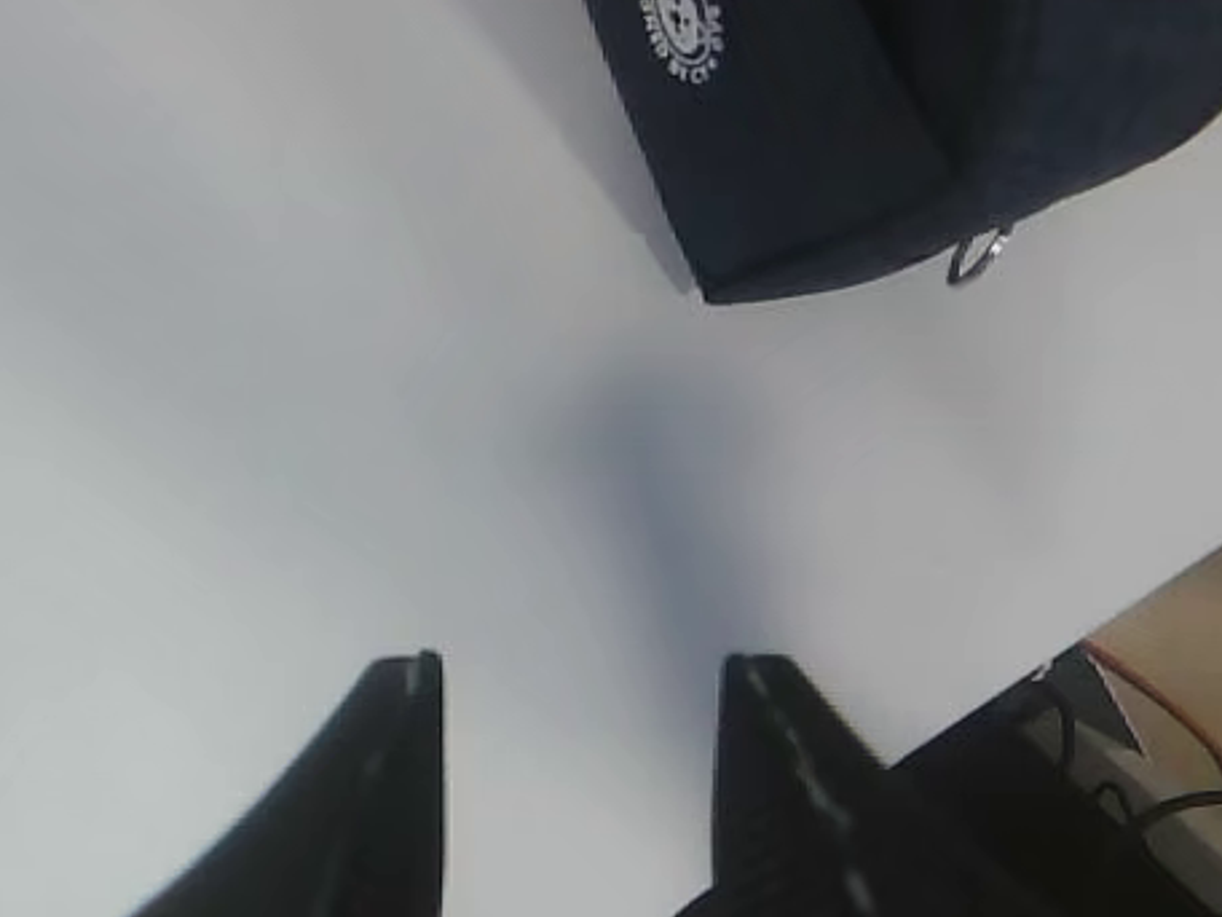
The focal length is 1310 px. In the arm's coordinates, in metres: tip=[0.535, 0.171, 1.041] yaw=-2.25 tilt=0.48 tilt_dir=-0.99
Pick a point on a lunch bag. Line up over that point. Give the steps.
Lunch bag: pixel (909, 46)
Where the gripper would land: (435, 606)
Offset right in the picture ~ 0.082 m
Offset up in the picture ~ 0.116 m
Picture right, in the arm's axes = (cos(yaw), sin(yaw)) = (cos(-2.25), sin(-2.25)) = (-0.628, -0.778)
Picture up, in the arm's axes = (-sin(yaw), cos(yaw)) = (0.778, -0.628)
Move = offset right * picture right + offset up * picture up = 0.082 * (-0.628, -0.778) + 0.116 * (0.778, -0.628) = (0.039, -0.137) m
Target = tip + move = (0.535, 0.171) + (0.039, -0.137) = (0.574, 0.034) m
Length of the move = sqrt(0.039**2 + (-0.137)**2) = 0.142 m
Lined up to begin with (within 0.02 m)? 0.142 >= 0.02, so no
